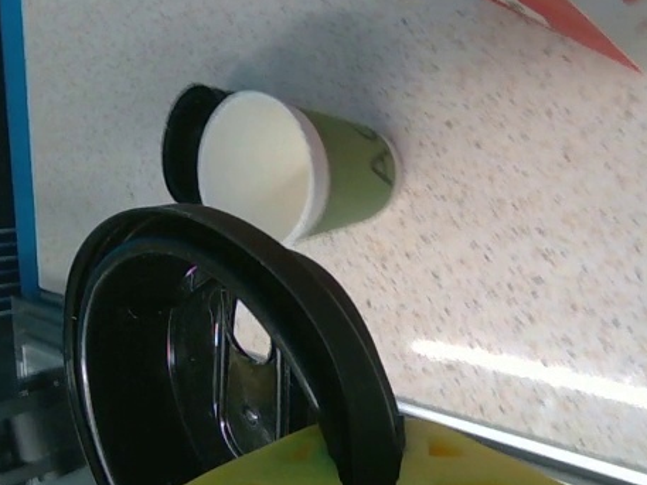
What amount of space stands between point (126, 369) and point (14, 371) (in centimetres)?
76.7

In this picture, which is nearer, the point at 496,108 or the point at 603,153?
the point at 603,153

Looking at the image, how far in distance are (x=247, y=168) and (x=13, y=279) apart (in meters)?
0.571

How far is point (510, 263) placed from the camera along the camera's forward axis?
32.7 centimetres

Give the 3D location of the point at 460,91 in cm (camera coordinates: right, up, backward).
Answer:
(8.5, 9.3, -33.7)

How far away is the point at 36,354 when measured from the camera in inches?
29.28

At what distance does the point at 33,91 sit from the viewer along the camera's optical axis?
0.675 m

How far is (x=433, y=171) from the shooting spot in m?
0.354

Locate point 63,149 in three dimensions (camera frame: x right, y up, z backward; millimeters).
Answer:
(-293, 106, -647)

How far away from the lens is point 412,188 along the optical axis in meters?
0.365

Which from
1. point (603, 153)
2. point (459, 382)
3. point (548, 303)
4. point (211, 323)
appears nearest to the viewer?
point (211, 323)

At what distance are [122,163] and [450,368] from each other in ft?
1.291

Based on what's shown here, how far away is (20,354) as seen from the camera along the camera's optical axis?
775 millimetres

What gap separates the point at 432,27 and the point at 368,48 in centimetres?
4.9

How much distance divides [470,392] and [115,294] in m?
0.283

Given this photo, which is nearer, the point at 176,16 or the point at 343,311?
the point at 343,311

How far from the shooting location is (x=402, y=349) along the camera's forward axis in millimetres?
382

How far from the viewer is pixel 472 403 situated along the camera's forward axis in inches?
13.89

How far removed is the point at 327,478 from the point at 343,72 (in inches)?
13.92

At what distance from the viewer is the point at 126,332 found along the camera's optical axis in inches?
5.15

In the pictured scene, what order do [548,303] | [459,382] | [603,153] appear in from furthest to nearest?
[459,382]
[548,303]
[603,153]

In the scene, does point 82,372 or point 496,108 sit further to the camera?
point 496,108

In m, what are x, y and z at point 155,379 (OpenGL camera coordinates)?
(-0.040, -0.033, -0.137)
